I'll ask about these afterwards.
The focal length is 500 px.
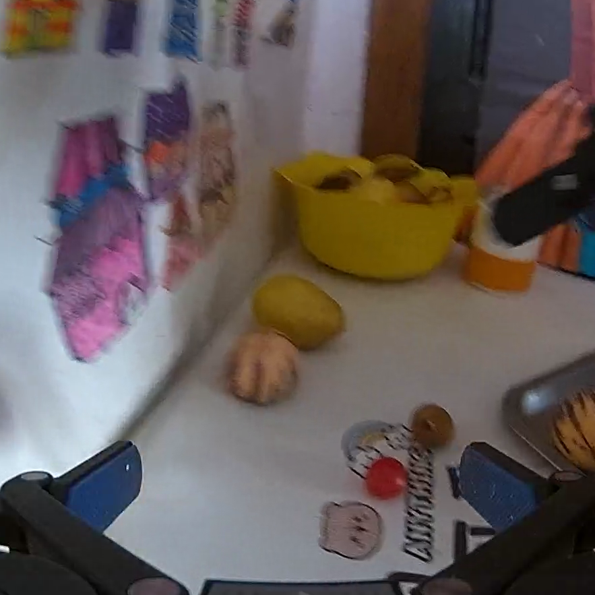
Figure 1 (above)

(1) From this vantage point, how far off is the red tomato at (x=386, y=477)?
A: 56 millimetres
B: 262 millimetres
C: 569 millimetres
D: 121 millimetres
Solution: B
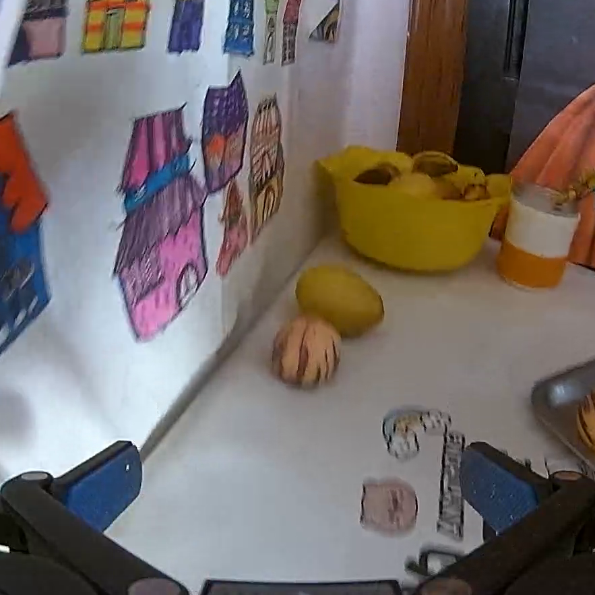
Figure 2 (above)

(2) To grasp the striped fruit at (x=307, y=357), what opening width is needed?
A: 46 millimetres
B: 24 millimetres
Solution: A
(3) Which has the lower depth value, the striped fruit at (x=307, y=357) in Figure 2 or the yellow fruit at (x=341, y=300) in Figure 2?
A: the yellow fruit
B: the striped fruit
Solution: B
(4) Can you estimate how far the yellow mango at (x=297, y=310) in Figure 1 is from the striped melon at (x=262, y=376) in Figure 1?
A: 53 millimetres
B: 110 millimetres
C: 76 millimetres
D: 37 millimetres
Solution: C
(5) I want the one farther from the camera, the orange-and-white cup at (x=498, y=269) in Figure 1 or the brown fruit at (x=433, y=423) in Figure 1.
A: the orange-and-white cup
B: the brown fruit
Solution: A
